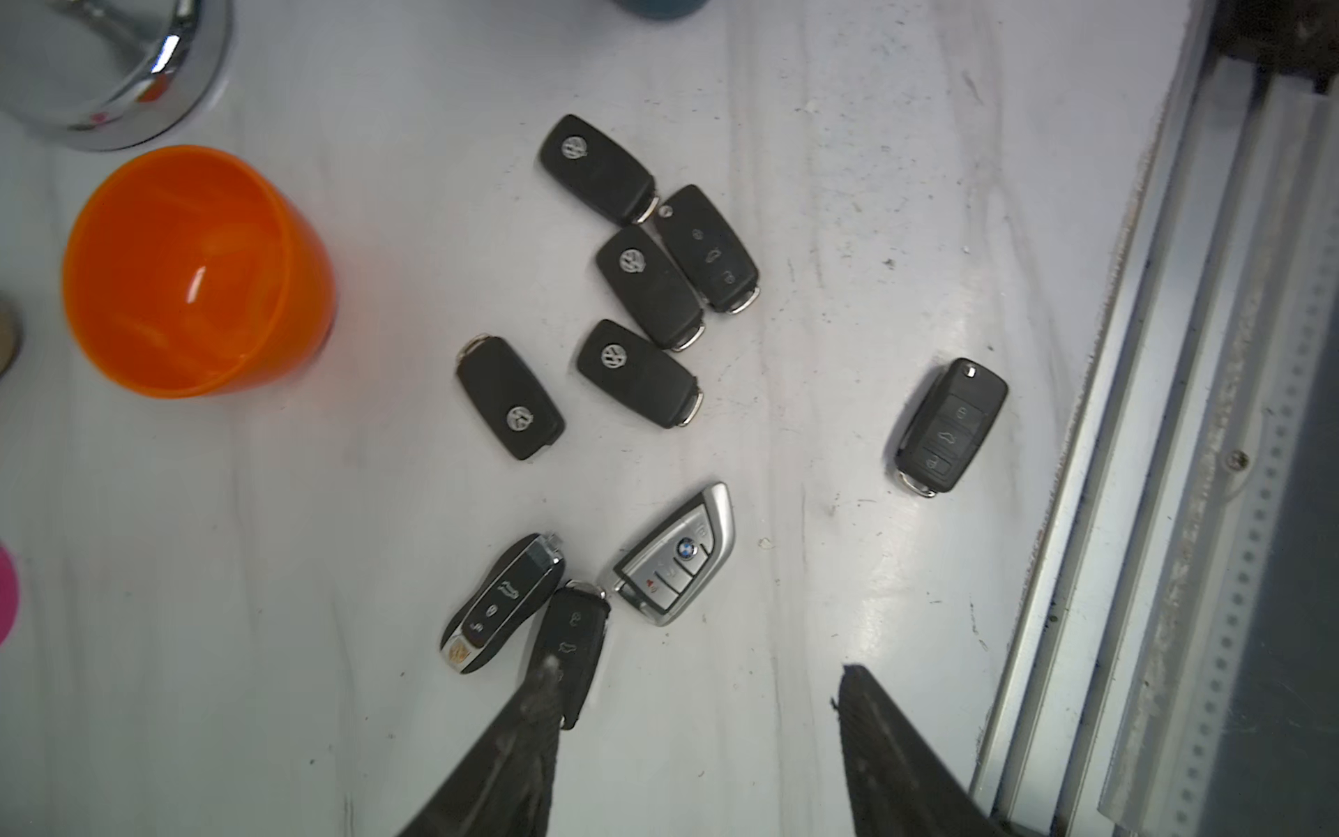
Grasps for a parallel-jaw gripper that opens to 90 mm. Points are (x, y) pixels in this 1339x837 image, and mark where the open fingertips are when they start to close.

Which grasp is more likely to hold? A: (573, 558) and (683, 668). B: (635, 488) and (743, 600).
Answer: B

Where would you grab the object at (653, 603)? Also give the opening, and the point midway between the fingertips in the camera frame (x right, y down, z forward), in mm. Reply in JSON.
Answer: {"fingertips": [[648, 504], [722, 596]], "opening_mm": 59, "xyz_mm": [-2, 66, 249]}

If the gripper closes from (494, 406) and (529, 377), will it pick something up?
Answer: No

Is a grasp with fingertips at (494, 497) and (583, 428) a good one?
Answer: No

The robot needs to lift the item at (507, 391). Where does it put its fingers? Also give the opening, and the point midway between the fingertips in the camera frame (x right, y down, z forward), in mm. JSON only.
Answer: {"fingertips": [[471, 425], [553, 359]], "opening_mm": 56, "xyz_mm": [-96, -14, 256]}

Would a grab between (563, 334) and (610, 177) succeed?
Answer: No

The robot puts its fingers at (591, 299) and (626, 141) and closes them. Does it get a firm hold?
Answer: Yes

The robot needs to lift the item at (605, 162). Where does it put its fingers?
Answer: [[597, 243], [709, 345]]

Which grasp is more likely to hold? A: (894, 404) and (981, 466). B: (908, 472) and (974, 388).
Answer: A

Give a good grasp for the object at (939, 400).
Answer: [[895, 402], [987, 458]]

